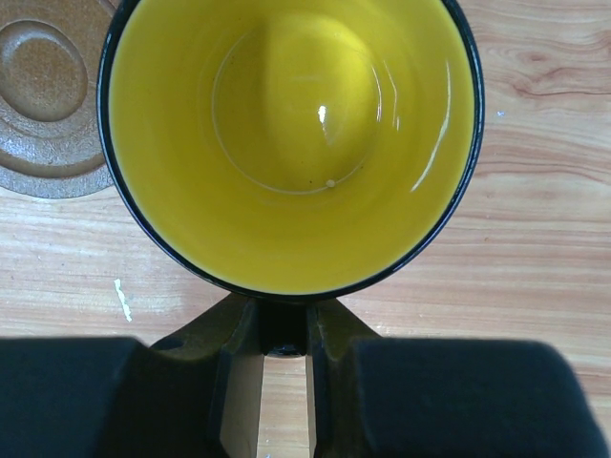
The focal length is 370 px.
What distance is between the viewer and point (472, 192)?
191 mm

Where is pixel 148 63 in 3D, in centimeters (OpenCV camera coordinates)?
(-3.9, -4.1, 9.2)

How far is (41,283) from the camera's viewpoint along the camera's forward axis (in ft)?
0.651

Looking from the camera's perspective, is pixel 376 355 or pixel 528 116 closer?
pixel 376 355

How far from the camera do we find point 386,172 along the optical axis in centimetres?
12.8

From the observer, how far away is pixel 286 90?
0.509 ft

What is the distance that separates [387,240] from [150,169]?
6.5 centimetres

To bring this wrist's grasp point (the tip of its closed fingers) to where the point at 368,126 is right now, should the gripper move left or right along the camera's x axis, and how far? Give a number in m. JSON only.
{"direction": "right", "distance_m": 0.034}

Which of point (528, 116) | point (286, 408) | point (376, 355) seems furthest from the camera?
point (286, 408)

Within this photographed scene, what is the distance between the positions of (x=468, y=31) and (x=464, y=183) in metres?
0.034

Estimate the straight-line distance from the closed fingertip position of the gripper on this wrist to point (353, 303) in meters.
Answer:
0.072

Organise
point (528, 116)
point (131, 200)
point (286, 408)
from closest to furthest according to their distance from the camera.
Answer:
point (131, 200) → point (528, 116) → point (286, 408)

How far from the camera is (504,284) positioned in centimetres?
20.8

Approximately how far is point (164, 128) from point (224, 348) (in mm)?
67

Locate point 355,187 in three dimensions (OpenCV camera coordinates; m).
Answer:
(0.020, -0.015, 0.143)

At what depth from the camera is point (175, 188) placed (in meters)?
0.104

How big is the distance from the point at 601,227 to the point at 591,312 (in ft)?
0.173

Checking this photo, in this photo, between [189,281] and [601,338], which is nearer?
[189,281]

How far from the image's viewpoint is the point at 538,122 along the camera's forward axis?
18.2 cm

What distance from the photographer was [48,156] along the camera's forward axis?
6.63 inches

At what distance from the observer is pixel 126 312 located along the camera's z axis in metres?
0.205

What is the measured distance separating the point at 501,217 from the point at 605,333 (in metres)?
0.105

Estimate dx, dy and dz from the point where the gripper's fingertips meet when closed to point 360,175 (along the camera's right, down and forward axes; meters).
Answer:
(0.030, -0.040, 0.001)

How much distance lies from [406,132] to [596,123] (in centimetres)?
13.0

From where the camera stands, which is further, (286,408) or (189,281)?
(286,408)

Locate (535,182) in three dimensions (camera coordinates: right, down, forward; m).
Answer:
(0.120, -0.023, 0.191)

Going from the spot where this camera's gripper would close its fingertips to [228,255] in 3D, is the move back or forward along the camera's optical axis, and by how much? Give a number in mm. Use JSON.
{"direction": "back", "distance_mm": 48}
